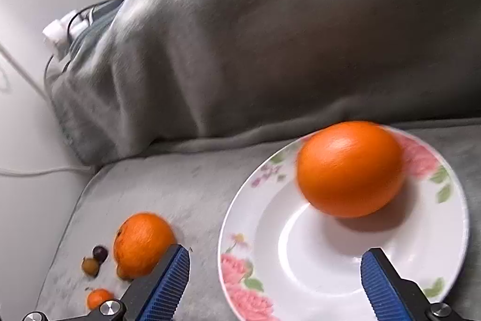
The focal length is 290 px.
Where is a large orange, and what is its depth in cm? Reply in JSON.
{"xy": [350, 166], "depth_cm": 16.5}
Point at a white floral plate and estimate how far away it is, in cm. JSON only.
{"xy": [290, 259], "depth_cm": 21.4}
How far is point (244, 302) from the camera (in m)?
0.187
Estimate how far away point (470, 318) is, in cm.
13.0
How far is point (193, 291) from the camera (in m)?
0.245
